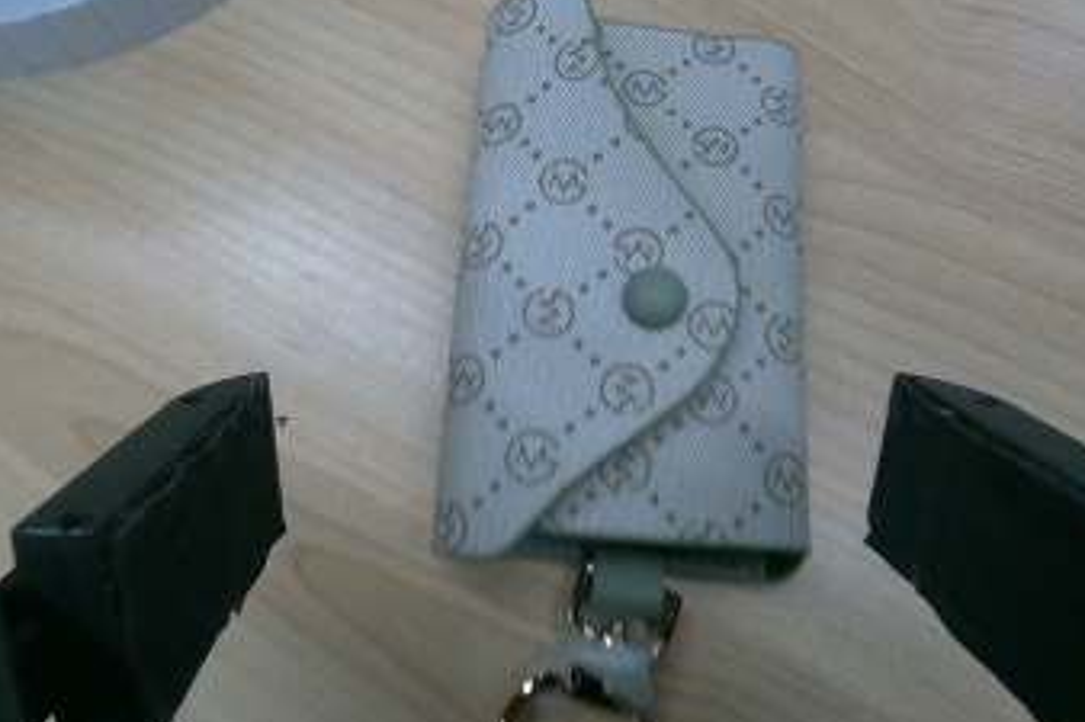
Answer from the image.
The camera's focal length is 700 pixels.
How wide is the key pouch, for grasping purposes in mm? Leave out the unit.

60

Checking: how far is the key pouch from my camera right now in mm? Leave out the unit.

115

